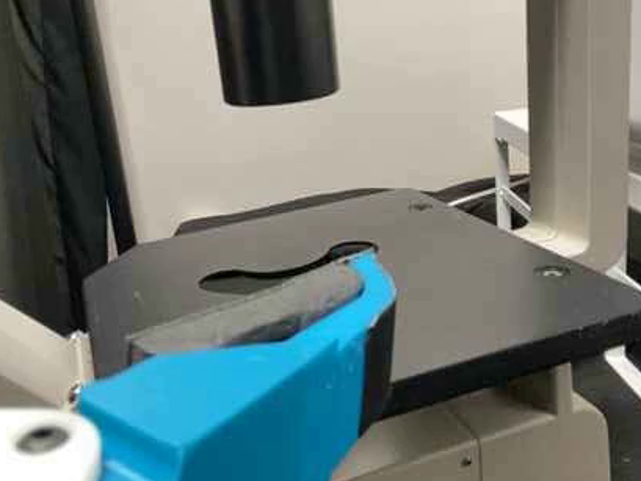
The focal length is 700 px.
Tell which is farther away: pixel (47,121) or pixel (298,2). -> Pixel (47,121)
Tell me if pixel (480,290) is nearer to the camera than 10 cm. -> No
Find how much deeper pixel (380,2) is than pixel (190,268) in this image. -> 67.9 cm
